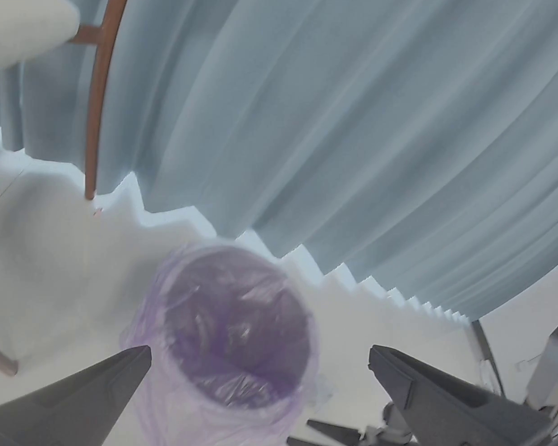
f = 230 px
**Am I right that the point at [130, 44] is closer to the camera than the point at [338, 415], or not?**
Yes.

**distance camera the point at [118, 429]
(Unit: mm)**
244 millimetres.

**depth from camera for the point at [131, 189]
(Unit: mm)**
574 millimetres.

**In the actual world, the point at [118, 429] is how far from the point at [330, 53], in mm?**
720 millimetres.

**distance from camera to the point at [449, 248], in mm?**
789 millimetres.

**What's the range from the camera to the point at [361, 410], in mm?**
549 millimetres.

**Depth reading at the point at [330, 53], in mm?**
336 millimetres.

